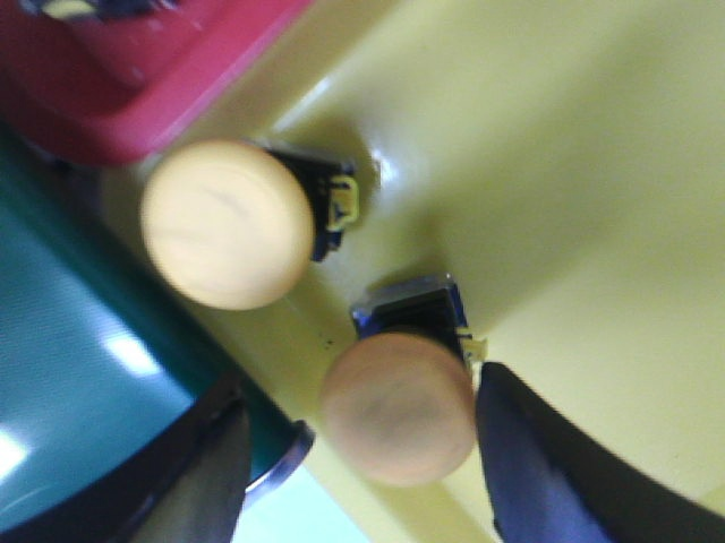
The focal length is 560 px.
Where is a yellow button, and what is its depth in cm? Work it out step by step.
Pixel: (228, 225)
Edge pixels: (142, 224), (313, 224)
Size in the image = 313 - 142 = 171 px
Real size: about 4.0 cm
Depth = focal length * real size / size in the image = 560 * 4.0 / 171 = 13.1 cm
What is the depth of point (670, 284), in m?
0.192
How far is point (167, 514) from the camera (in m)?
0.070
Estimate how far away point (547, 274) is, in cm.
19.6
